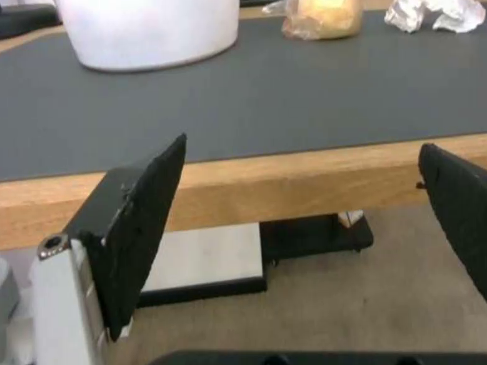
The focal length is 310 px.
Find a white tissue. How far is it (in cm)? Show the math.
Pixel: (462, 14)
Edge pixels: (390, 6), (482, 6)
Size in pixels = 482 - 390 = 92 px
Physical size: about 11.1 cm
Distance from the camera = focal length * physical size / size in pixels = 310 * 11.1 / 92 = 37.4 cm
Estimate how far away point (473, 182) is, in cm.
9.7
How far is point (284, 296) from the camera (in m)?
1.104
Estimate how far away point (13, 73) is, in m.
0.349
